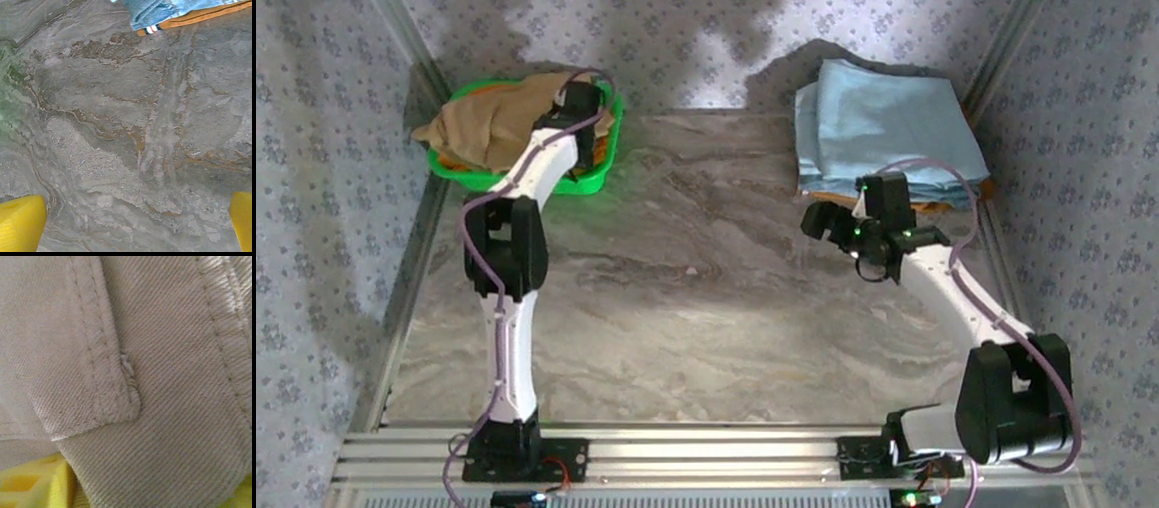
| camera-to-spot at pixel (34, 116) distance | 33 centimeters. |
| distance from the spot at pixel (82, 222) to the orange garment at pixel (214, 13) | 28 centimeters. |
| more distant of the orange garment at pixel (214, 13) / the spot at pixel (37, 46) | The spot at pixel (37, 46). |
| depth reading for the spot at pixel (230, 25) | 20 centimeters. |
